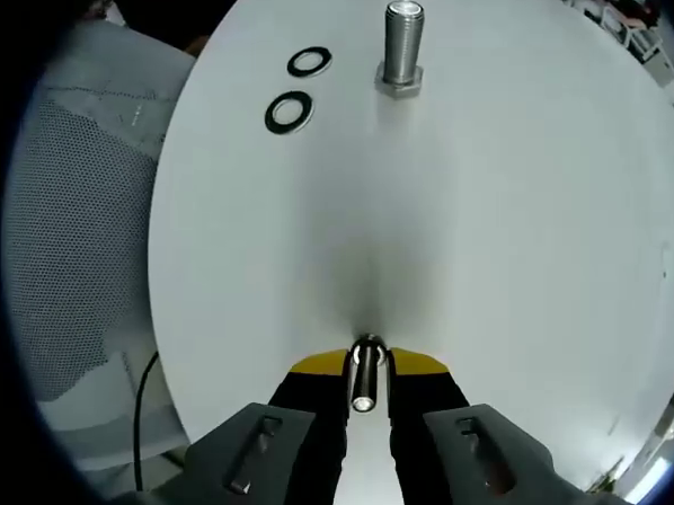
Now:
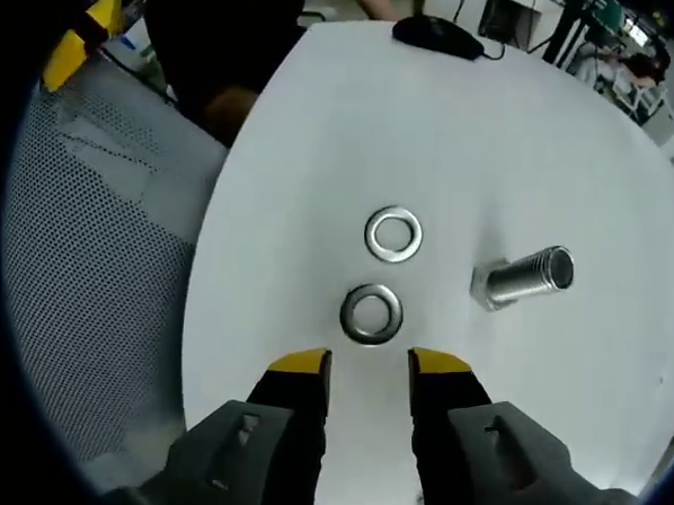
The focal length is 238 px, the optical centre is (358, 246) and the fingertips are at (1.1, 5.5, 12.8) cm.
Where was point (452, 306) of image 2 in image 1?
[360, 102]
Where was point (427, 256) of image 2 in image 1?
[337, 68]
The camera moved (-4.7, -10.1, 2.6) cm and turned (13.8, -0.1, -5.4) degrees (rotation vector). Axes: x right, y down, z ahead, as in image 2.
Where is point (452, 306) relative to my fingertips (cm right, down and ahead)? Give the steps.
Same point in image 1: (360, 102)
Lens distortion: too large to triangulate
Estimated depth: about 13.3 cm
Right of the camera: about 5.7 cm
Down from the camera: about 3.6 cm
Offset = (right, down, depth) - fingertips = (5.7, 3.6, 13.3) - (1.1, 5.5, 12.8) = (4.6, -1.9, 0.5) cm
If I closed now, would that point be between the fingertips? no
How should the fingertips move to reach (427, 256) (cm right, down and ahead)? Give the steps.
Same point in image 1: (337, 68)
Lens distortion: too large to triangulate
Estimated depth: about 14.2 cm
Right of the camera: about 4.3 cm
Down from the camera: about 0.6 cm
Offset = (right, down, depth) - fingertips = (4.3, 0.6, 14.2) - (1.1, 5.5, 12.8) = (3.2, -4.9, 1.4) cm
If I closed now, would that point be between the fingertips? no
